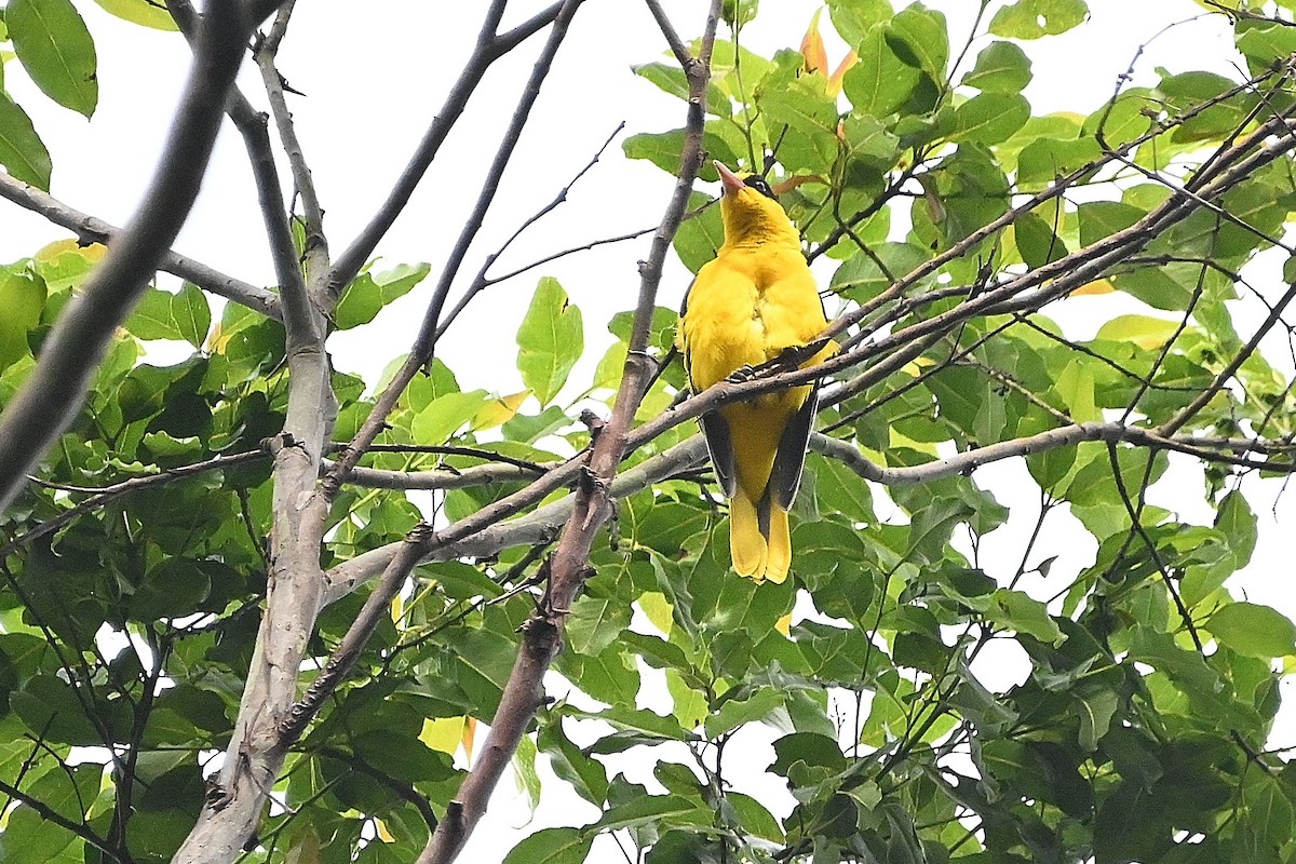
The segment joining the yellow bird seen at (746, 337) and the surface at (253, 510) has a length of 0.40 m.
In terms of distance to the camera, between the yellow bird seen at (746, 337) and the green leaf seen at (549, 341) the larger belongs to the yellow bird.
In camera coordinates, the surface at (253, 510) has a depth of 0.92 m.
